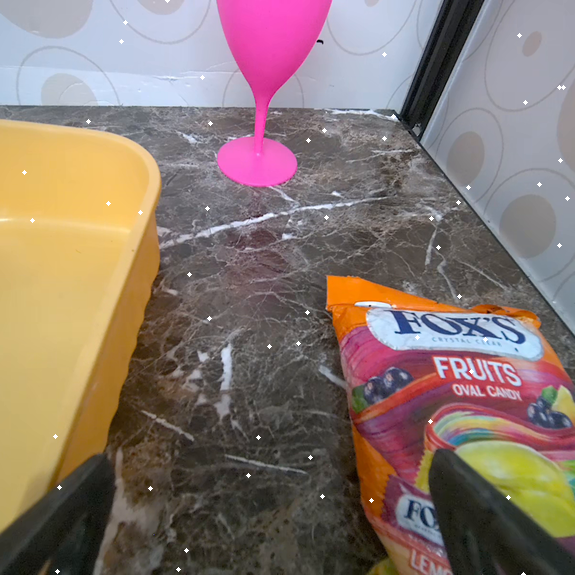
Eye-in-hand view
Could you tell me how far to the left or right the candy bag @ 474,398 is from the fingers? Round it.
right: 9 centimeters

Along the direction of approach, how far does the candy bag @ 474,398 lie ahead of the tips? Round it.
5 centimeters

